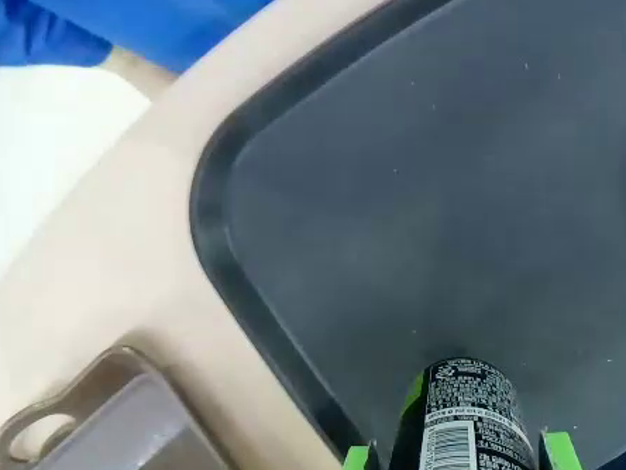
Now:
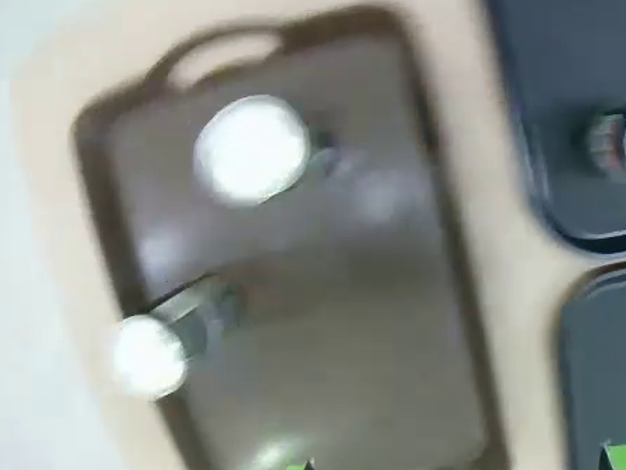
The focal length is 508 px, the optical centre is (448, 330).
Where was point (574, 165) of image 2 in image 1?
hidden
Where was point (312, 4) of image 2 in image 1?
[71, 361]
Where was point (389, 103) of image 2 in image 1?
[189, 450]
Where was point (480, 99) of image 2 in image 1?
[274, 412]
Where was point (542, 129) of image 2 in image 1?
[364, 420]
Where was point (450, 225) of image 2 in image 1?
out of view
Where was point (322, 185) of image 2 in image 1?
out of view
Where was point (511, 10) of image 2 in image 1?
[250, 281]
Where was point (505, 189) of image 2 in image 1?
out of view
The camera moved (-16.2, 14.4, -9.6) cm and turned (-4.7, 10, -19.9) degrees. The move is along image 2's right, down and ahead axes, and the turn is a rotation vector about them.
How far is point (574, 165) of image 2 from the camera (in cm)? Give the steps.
Same point in image 1: hidden, so can't triangulate
Depth: about 35.0 cm
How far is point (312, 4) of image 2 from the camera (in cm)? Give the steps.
Same point in image 1: (71, 361)
Lens distortion: too large to triangulate
Depth: about 30.2 cm
